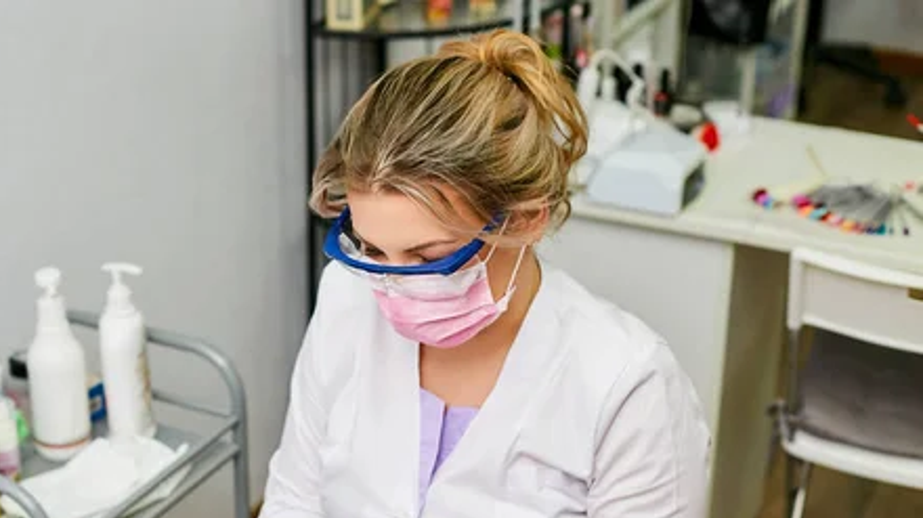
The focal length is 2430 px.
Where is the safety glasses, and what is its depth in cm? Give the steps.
Pixel: (378, 269)
Edge pixels: (326, 248), (477, 254)
Size in pixels = sqrt((477 - 326)**2 + (254 - 248)**2) = 151 px
True size ~ 13.4 cm
Distance from the camera = focal length * true size / size in pixels = 2430 * 13.4 / 151 = 215.6 cm
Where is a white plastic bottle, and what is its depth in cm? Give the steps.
Pixel: (57, 376)
Edge pixels: (49, 267), (63, 460)
Size in pixels = sqrt((63 - 49)**2 + (460 - 267)**2) = 194 px
True size ~ 20.4 cm
Distance from the camera = focal length * true size / size in pixels = 2430 * 20.4 / 194 = 255.5 cm
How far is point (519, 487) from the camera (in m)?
2.208
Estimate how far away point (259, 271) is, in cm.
328.0
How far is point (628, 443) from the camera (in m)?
2.153
